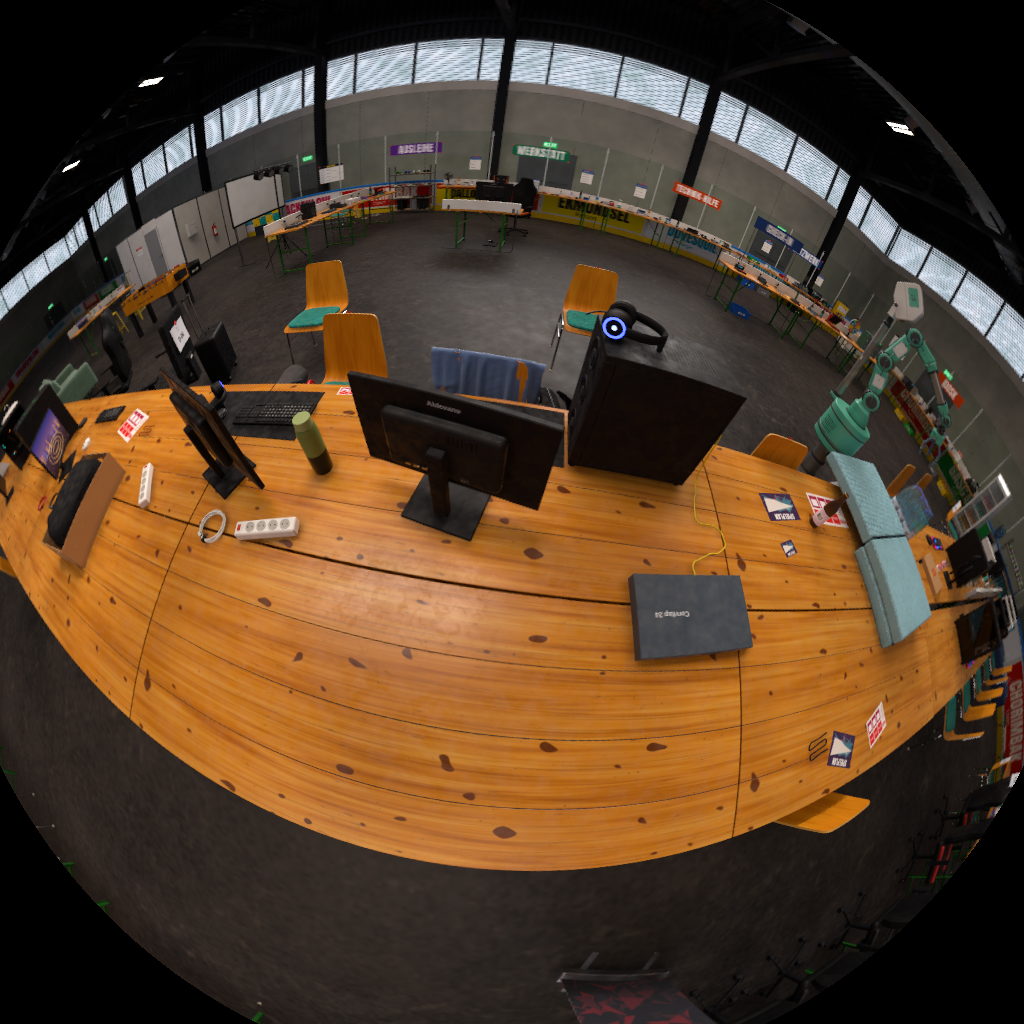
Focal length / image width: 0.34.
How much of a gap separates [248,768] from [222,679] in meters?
0.28

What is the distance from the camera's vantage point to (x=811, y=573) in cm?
110.1

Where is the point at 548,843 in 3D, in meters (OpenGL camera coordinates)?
(0.093, -0.848, -0.587)

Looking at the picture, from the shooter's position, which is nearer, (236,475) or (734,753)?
(734,753)

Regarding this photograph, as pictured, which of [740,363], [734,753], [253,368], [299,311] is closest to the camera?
[734,753]

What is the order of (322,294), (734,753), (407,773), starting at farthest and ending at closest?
(322,294)
(734,753)
(407,773)

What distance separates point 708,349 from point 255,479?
1.58 meters

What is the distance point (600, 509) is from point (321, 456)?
3.155 feet

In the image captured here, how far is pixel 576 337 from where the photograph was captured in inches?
124.69

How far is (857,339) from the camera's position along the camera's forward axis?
4459 millimetres

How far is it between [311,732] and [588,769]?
0.73 m

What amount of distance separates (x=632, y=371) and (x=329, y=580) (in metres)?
1.05

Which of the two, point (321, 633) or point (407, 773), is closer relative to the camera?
point (407, 773)

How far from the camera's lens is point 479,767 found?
2.276 ft

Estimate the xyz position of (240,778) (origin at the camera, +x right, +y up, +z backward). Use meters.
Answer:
(-0.762, -0.748, -0.538)

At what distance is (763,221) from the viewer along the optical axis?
340.5cm

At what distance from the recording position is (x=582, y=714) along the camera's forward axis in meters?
0.79

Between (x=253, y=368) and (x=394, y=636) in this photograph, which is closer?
(x=394, y=636)

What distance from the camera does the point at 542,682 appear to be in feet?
2.73

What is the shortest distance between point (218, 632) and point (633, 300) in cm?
544.2

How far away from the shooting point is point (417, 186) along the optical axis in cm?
600.3

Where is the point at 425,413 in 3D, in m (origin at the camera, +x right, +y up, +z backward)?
(-0.210, 0.239, -0.795)

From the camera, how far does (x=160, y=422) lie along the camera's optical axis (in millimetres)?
1152
